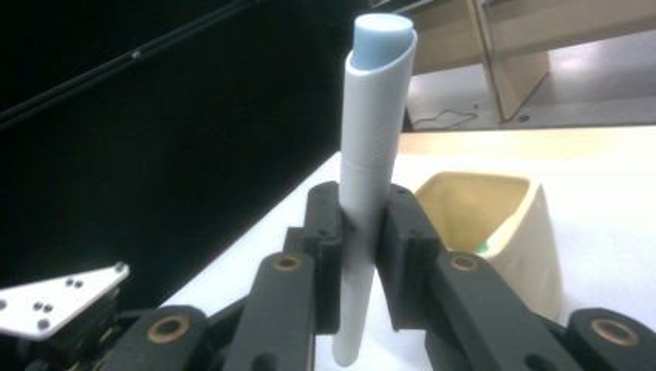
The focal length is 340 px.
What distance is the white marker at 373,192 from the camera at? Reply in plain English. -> Around 0.08 m.
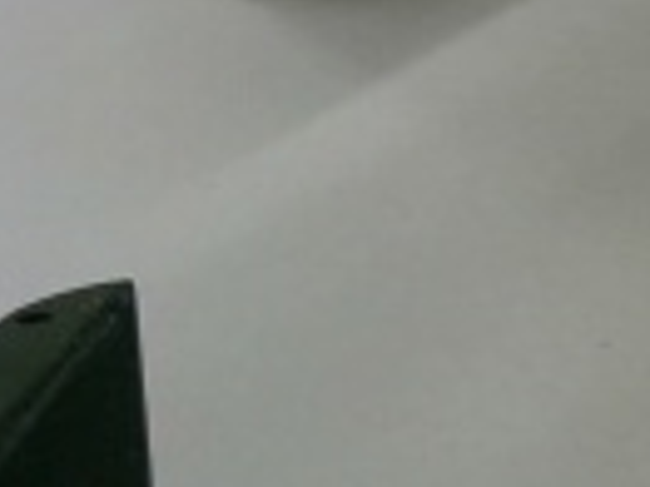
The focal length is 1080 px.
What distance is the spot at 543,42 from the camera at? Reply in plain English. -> Around 0.25 m.
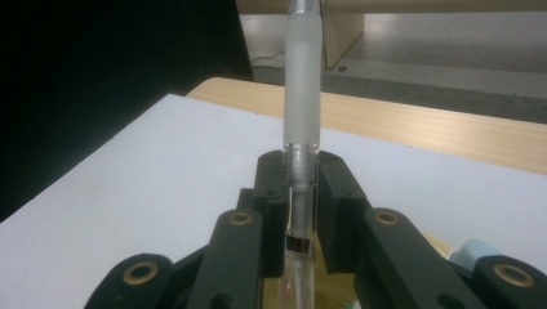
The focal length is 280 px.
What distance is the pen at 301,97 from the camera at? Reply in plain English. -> Around 0.09 m.
